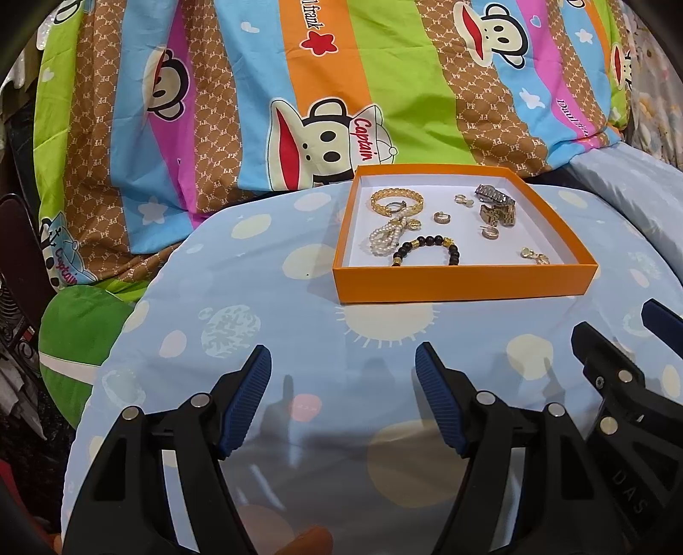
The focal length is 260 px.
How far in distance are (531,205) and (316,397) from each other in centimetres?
28.3

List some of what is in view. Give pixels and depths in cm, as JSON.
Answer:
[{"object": "bed", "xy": [264, 307], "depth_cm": 19.6}, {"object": "orange tray", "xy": [465, 281], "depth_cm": 15.6}]

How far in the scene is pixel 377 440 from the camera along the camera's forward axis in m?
0.11

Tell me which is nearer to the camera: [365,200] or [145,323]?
[145,323]

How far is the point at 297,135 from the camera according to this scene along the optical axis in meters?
0.36

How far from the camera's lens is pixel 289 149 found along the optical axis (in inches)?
15.27

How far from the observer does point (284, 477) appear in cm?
10.4

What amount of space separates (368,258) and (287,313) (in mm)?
81

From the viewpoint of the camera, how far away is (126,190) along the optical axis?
0.35m

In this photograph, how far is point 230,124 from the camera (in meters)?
0.40

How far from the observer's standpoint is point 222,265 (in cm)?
25.0

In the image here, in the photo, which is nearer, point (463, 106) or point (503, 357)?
point (503, 357)

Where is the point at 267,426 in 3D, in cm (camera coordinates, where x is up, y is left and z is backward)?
(-8.3, 4.1, -12.7)

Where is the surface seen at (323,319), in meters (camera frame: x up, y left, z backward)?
(-0.029, 0.012, -0.178)

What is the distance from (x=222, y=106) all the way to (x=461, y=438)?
57.2cm

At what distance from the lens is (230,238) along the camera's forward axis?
28.9 centimetres

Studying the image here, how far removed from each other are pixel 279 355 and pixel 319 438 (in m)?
0.06

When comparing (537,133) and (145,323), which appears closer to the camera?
(145,323)
